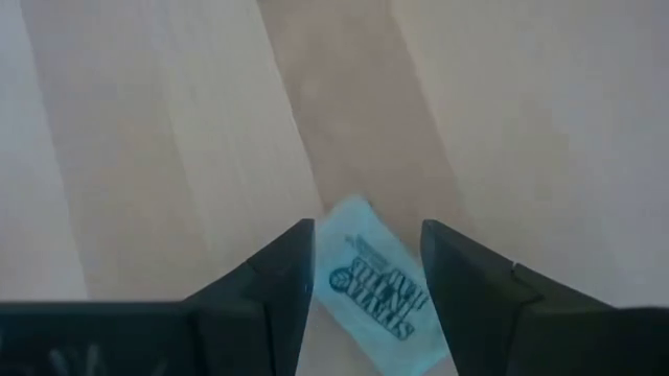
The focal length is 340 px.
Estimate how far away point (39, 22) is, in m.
0.14
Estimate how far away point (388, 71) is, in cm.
12.7
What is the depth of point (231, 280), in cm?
6.9
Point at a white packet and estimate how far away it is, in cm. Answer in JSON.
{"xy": [375, 276], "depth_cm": 11.7}
